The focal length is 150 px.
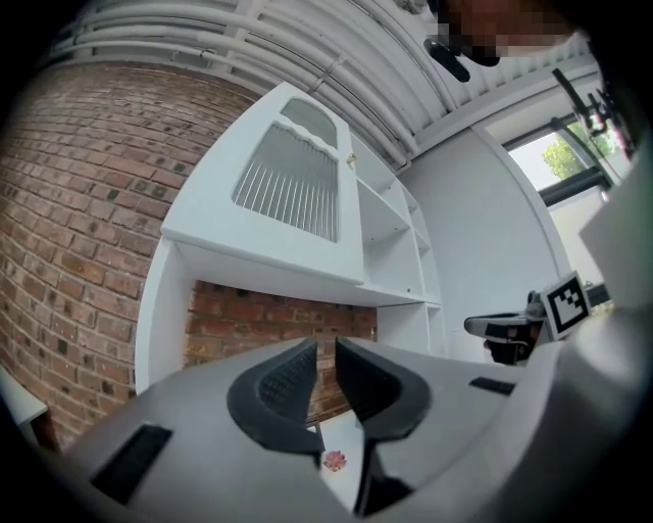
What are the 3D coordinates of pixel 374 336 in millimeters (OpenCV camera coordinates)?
(259, 397, 748)

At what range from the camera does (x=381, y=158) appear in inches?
48.10

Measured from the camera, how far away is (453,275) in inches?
35.96

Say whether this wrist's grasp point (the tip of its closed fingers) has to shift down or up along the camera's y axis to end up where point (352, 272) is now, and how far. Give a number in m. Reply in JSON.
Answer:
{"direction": "up", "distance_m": 0.035}

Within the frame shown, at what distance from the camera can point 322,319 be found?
585mm

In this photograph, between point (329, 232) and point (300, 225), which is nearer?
point (300, 225)

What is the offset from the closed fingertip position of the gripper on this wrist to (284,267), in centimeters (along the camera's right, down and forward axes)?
(-6.2, -4.6, 8.7)

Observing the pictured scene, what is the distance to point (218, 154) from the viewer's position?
16.5 centimetres

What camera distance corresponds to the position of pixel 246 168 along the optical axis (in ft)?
0.634

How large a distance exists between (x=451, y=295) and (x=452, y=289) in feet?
0.144

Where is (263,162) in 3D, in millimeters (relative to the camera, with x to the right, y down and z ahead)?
(-103, -164, 220)

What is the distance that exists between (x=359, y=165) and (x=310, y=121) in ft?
1.293

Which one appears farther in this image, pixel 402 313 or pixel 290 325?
pixel 402 313

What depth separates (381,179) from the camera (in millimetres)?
748

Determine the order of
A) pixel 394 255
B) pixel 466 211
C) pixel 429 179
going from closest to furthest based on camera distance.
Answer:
1. pixel 394 255
2. pixel 466 211
3. pixel 429 179

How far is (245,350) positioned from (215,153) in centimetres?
48.0

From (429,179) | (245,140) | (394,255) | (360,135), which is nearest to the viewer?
(245,140)

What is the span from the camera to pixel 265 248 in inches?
7.06

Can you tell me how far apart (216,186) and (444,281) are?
4.259ft

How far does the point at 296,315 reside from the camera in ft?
1.716

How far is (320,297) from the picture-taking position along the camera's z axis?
45.0 centimetres

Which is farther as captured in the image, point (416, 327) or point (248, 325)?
point (416, 327)

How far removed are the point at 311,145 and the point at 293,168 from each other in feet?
0.389

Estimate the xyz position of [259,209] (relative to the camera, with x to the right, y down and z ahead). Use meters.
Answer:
(-0.090, -0.070, 0.194)

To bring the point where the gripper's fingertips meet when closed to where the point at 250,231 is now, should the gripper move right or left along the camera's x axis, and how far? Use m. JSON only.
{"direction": "left", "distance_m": 0.099}

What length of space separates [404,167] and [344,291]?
5.006 feet

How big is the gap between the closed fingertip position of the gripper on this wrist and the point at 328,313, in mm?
523
